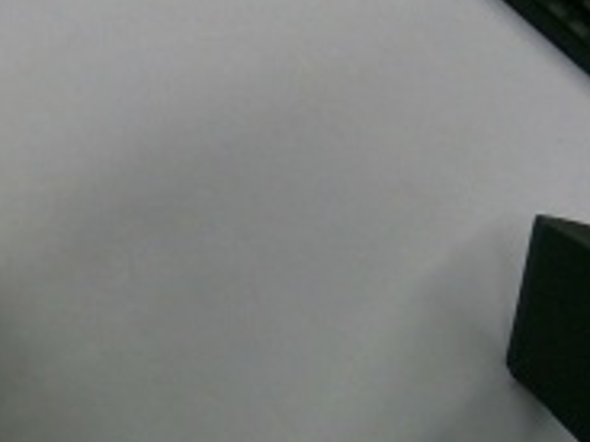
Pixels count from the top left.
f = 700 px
The distance from the camera to the spot at (x=440, y=251) is 11.4 cm.
The camera sees the spot at (x=145, y=52) at a depth of 11.7 cm.
The spot at (x=399, y=56) is at a depth of 12.6 cm.
